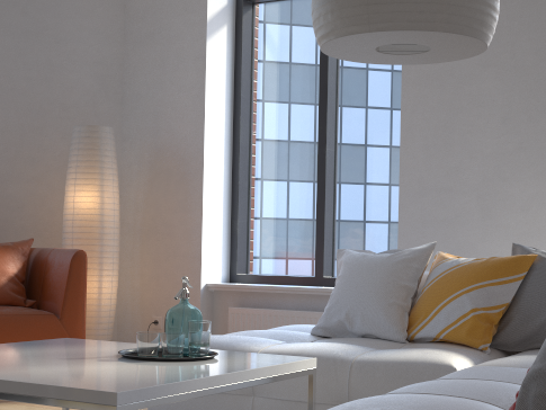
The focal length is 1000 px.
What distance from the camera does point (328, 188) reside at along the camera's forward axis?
20.5 ft

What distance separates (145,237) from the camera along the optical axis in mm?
6428

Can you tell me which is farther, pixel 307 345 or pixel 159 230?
pixel 159 230

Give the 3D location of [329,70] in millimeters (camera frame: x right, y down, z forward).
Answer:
(347, -832, 6255)

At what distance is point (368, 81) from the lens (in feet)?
20.5

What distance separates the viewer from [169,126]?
20.9ft

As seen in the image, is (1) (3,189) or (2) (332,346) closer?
(2) (332,346)

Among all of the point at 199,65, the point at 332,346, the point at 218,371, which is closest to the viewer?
the point at 218,371

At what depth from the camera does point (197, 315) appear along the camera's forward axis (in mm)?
3304

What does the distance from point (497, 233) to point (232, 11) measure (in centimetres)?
237

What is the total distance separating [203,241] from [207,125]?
73 centimetres

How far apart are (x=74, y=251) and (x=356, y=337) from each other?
1.73 metres

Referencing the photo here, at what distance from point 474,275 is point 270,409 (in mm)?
1035

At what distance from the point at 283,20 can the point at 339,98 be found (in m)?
0.67

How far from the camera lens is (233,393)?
3918 millimetres

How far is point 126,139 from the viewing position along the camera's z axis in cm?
655

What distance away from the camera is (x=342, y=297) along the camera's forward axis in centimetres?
443

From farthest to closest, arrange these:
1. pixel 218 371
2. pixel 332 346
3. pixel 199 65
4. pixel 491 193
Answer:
pixel 199 65, pixel 491 193, pixel 332 346, pixel 218 371

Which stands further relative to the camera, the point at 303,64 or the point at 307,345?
the point at 303,64

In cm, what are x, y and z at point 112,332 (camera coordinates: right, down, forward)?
(-99, 79, 608)

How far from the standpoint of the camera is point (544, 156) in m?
5.23

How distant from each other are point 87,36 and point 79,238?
1418mm

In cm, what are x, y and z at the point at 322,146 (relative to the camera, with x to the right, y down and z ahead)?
(31, -36, 623)
